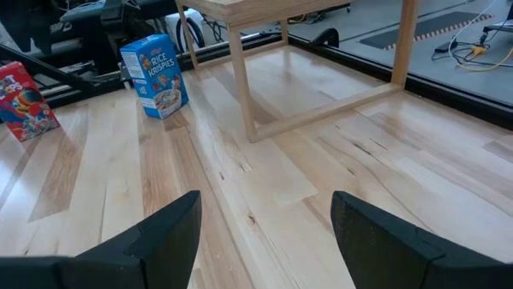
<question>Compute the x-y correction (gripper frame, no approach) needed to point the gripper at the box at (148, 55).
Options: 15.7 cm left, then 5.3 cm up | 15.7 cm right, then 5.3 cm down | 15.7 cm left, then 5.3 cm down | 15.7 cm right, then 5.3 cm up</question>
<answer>15.7 cm left, then 5.3 cm up</answer>
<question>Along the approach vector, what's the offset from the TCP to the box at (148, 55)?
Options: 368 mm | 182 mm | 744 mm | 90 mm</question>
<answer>368 mm</answer>
